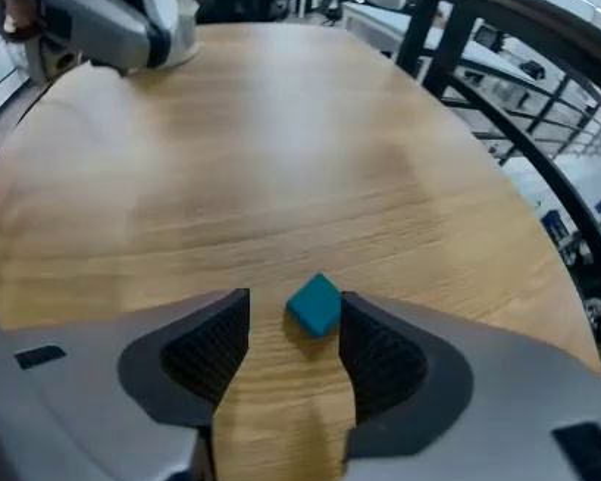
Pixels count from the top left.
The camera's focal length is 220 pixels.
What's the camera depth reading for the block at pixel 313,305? 15.3 cm
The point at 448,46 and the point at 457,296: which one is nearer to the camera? the point at 457,296
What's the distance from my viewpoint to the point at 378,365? 7.6 cm
